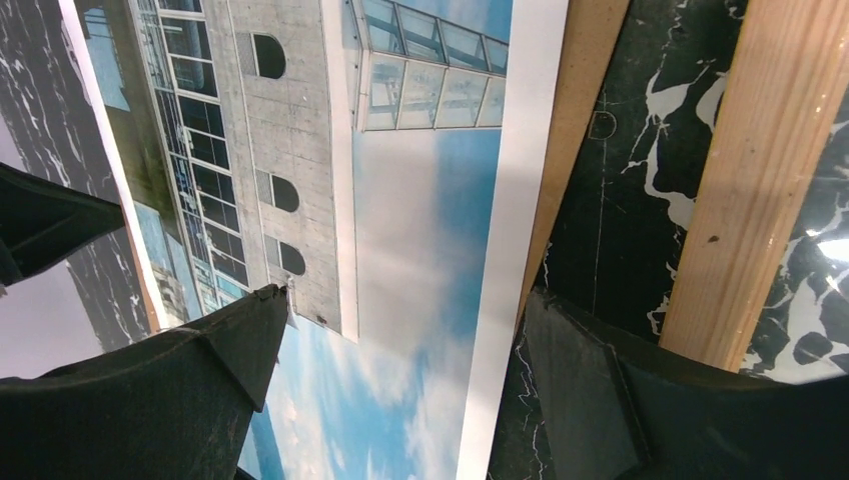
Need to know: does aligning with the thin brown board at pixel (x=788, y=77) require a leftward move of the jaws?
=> No
